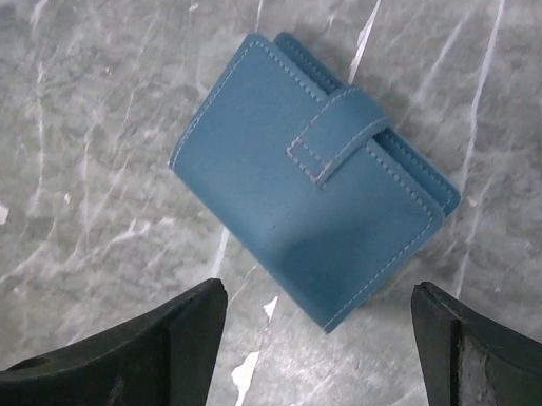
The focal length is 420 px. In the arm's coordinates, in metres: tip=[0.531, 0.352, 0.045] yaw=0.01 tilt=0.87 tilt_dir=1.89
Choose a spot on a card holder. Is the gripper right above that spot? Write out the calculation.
Card holder: at (289, 152)
Where the gripper would land: (334, 280)
Gap right in the image ≈ -0.017 m
Gap up in the image ≈ 0.049 m
Image right, in the arm's axes = (cos(yaw), sin(yaw)) = (cos(0.01), sin(0.01)) = (1.000, 0.010)
Image up, in the arm's axes = (-sin(yaw), cos(yaw)) = (-0.010, 1.000)
Move = gap right · image right + gap up · image up = -0.017 · (1.000, 0.010) + 0.049 · (-0.010, 1.000) = (-0.017, 0.049) m
New position = tip + move = (0.531, 0.352) + (-0.017, 0.049) = (0.514, 0.401) m
Length of the move = √((-0.017)² + 0.049²) = 0.052 m
Lined up (within 0.02 m)? 0.052 ≥ 0.02, so no
